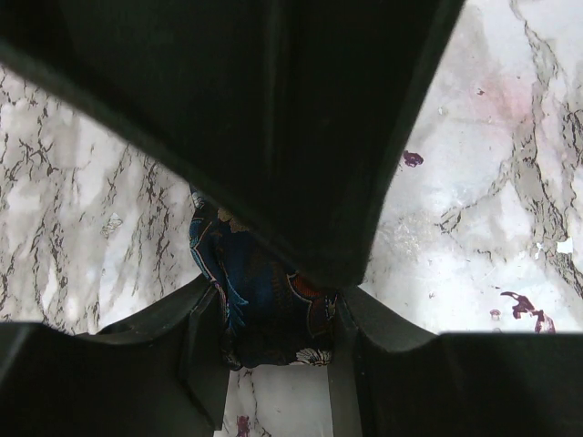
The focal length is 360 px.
**For this image, determine the depth of the surface at x=240, y=318.
[A] 22 centimetres
[B] 10 centimetres**
[B]

**Between the surface at x=311, y=415 and the surface at x=26, y=230, how far is it?
[A] 15 centimetres
[B] 30 centimetres**
[A]

**what depth is the surface at x=177, y=315 at
[A] 16 centimetres
[B] 8 centimetres**
[B]

**If I'm looking through this camera, how far away is the surface at x=232, y=340?
[A] 1 centimetre
[B] 11 centimetres
[C] 2 centimetres
[D] 5 centimetres**
[B]

**Range to the surface at x=281, y=169?
[A] 10 centimetres
[B] 7 centimetres
[C] 15 centimetres
[D] 22 centimetres**
[B]

